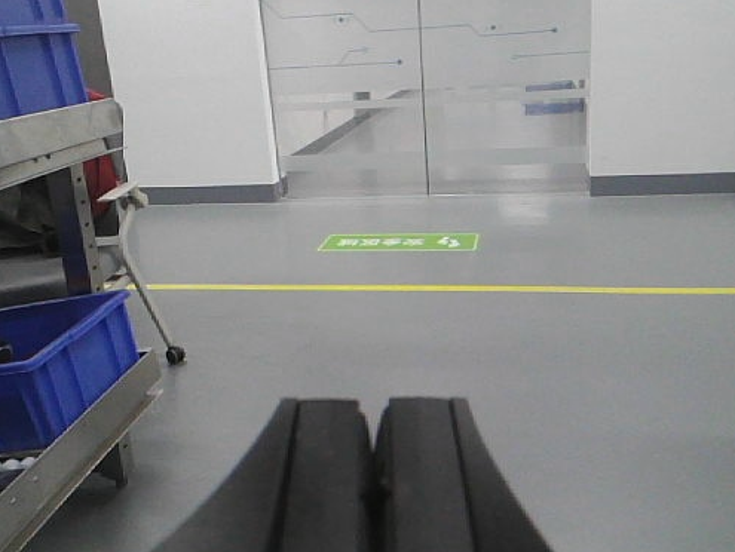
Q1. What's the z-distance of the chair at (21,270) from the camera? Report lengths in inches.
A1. About 73.3 in from the camera.

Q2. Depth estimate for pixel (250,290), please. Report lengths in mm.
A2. Somewhere near 2910 mm.

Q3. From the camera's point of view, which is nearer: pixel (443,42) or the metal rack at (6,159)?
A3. Pretty sure it's the metal rack at (6,159).

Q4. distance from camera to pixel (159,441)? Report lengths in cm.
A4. 188.0 cm or so.

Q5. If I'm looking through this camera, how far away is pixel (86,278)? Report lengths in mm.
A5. Close to 1558 mm.

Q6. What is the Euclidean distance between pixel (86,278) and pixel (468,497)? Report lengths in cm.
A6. About 158.5 cm apart.

